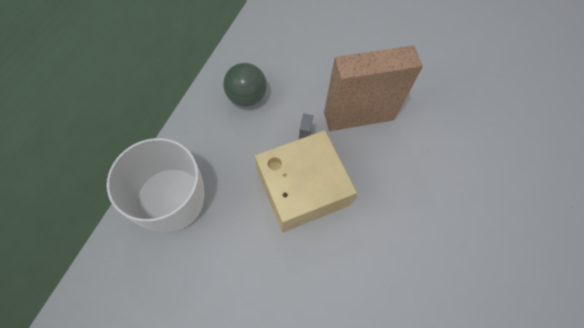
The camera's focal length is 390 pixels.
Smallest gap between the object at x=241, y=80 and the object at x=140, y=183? 0.116m
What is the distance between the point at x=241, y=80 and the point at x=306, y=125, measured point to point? 0.115m
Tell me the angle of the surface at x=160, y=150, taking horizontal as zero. 88 deg
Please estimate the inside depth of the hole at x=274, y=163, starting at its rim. 0.015m
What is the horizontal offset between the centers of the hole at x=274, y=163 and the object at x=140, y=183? 0.152m
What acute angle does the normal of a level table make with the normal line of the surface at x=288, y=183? 0 deg
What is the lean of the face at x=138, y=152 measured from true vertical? 1 deg
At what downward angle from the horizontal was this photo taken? 66 deg
